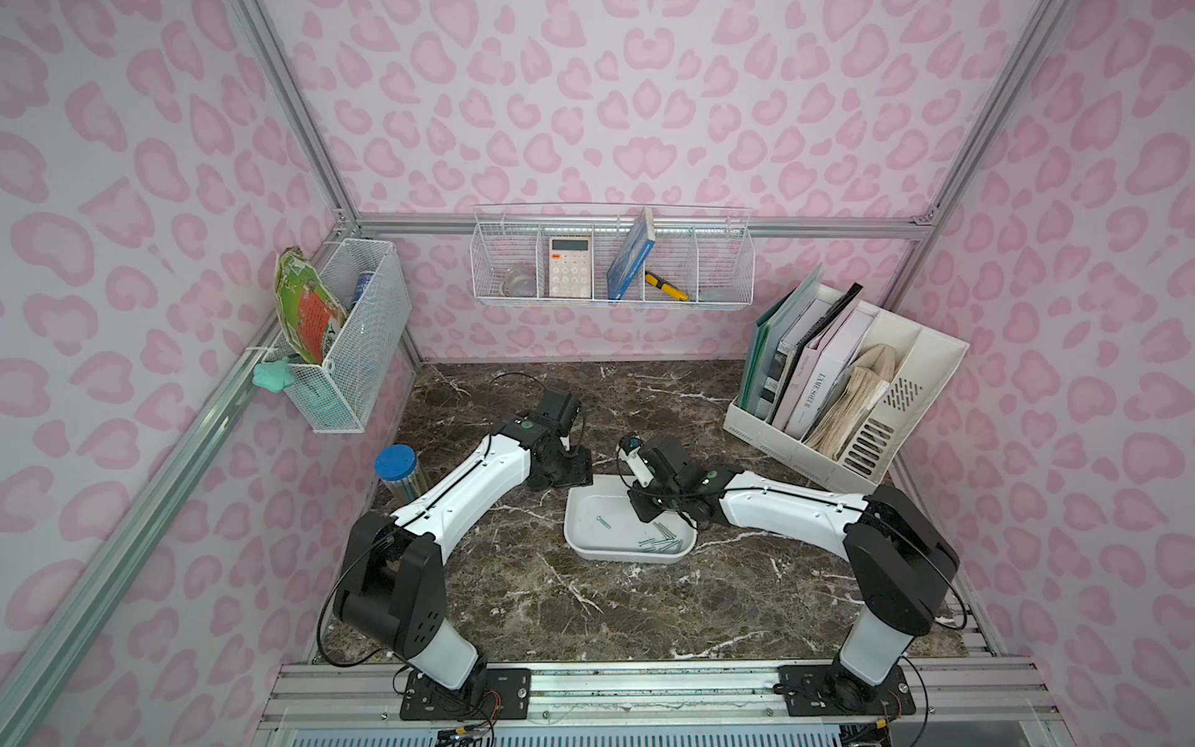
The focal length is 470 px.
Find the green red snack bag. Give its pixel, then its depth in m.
(308, 309), 0.768 m
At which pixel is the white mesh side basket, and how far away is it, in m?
(339, 393), 0.743 m
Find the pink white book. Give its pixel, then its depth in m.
(834, 346), 0.889 m
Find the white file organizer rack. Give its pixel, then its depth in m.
(886, 401), 1.054 m
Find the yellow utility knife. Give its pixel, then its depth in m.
(651, 279), 1.005 m
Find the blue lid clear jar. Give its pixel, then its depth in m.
(395, 464), 0.794 m
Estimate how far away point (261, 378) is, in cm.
62.6
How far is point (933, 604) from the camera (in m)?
0.464
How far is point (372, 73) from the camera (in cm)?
78.1
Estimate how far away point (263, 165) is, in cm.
75.0
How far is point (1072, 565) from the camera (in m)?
0.711
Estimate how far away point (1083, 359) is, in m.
0.688
